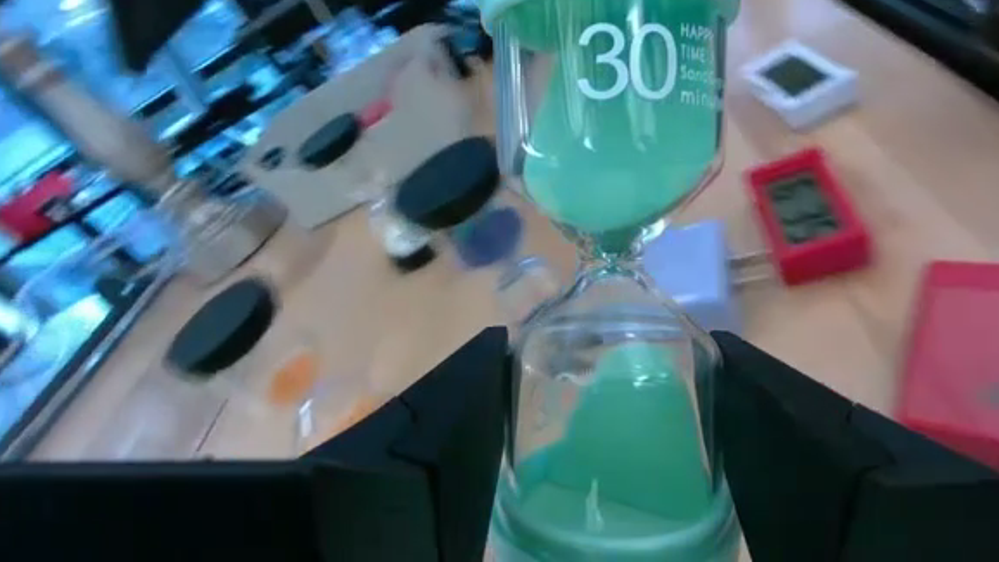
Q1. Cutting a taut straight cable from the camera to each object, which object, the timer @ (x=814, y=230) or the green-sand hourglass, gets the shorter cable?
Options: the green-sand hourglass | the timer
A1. the green-sand hourglass

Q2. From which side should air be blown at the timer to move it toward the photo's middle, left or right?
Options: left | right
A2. right

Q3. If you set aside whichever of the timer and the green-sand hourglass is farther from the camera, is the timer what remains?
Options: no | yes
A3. no

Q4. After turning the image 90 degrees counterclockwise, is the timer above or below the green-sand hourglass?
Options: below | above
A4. above

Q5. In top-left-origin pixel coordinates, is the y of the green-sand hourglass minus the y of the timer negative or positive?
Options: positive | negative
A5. negative

